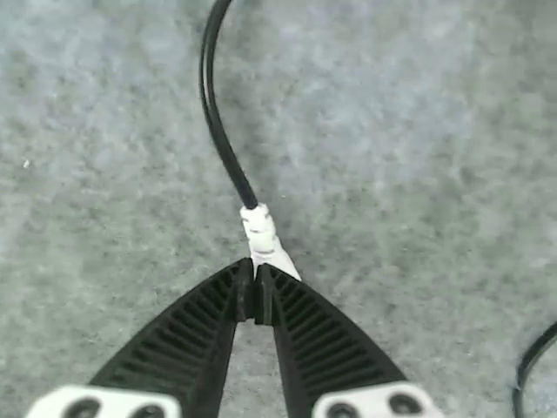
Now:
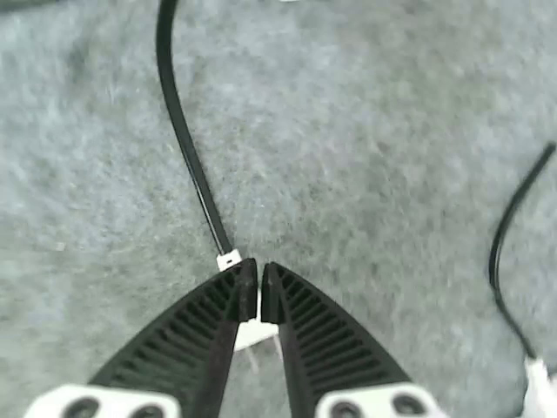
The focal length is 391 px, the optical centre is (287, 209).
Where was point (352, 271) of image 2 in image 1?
[364, 302]
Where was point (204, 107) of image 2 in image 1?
[252, 48]
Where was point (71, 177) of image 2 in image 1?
[54, 84]
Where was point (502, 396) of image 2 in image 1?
out of view
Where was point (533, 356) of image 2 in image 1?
out of view
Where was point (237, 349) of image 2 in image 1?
hidden
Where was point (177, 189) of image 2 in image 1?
[183, 140]
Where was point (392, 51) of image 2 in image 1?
[539, 49]
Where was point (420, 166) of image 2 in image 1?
[504, 214]
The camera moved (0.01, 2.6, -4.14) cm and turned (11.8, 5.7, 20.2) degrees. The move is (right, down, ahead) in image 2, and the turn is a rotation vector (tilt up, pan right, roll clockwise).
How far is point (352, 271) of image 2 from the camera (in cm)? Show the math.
Same point in image 1: (364, 302)
Lens distortion: small
With the camera's turn undone = (364, 302) rotated by (-11.8, -5.7, -20.2) degrees = (372, 360)
Parallax in y = 360 - 271 = 89 px
Pixels from centre = 360 - 209 = 151 px
Depth = (focal length · move down - pixels from centre · move ahead) / parallax = (391 · 2.6 - 151 · (-4.14)) / 89 = (1016.6 - (-625.14)) / 89 = 1641.74 / 89 = 18.4 cm
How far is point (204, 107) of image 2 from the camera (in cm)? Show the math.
Same point in image 1: (252, 48)
Lens distortion: small
With the camera's turn undone = (252, 48) rotated by (-11.8, -5.7, -20.2) degrees = (178, 160)
Parallax in y = 160 - 107 = 53 px
Pixels from centre = 160 - 209 = -49 px
Depth = (focal length · move down - pixels from centre · move ahead) / parallax = (391 · 2.6 - (-49) · (-4.14)) / 53 = (1016.6 - 202.86) / 53 = 813.74 / 53 = 15.4 cm
